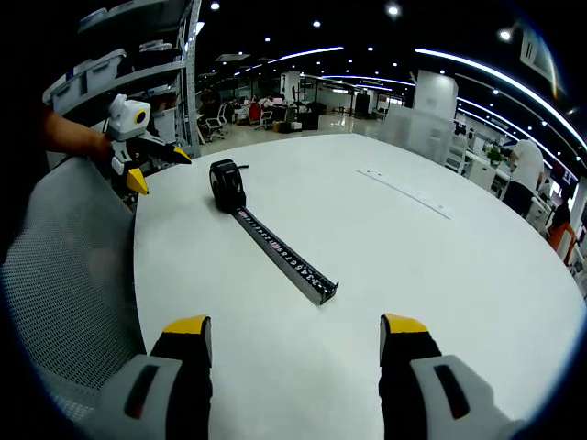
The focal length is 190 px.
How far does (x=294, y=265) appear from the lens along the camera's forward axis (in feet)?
0.763

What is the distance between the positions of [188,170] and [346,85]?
6628mm

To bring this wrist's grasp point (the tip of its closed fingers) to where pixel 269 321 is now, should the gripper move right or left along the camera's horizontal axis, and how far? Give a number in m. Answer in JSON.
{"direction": "left", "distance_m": 0.034}

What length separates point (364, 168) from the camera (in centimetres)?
55.7

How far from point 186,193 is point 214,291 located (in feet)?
0.965

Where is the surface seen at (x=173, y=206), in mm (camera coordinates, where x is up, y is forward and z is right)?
(44, 355, -265)

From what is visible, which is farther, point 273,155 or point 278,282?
point 273,155

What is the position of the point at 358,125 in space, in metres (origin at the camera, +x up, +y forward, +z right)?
(2.916, 4.811, 1.737)

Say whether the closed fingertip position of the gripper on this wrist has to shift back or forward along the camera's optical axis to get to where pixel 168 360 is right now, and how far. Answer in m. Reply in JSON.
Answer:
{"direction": "back", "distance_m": 0.078}

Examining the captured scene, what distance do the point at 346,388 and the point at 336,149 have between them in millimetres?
746

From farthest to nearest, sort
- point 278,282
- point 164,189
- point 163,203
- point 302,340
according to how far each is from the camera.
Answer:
point 164,189, point 163,203, point 278,282, point 302,340

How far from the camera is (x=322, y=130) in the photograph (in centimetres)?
444.1

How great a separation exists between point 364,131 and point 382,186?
16.024ft

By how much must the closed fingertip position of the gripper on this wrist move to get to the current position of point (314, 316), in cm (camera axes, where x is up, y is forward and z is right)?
(-3.4, 6.6, 1.4)

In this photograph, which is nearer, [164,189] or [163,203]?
[163,203]

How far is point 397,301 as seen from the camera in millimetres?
204

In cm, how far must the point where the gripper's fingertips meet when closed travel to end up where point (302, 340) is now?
6.7

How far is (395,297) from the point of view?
0.209 metres

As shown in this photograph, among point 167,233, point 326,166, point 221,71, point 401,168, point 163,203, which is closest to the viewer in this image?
point 167,233

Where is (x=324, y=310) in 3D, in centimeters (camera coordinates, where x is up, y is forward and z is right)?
(-9.1, 19.8, 2.9)

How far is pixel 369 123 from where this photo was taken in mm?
4889

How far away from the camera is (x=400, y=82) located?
425.7cm

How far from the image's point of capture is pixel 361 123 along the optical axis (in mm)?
4902

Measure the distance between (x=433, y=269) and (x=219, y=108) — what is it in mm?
4801

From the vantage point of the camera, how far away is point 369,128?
4.580 m

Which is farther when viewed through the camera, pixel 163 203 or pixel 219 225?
pixel 163 203

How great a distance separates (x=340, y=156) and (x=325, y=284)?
1.806 ft
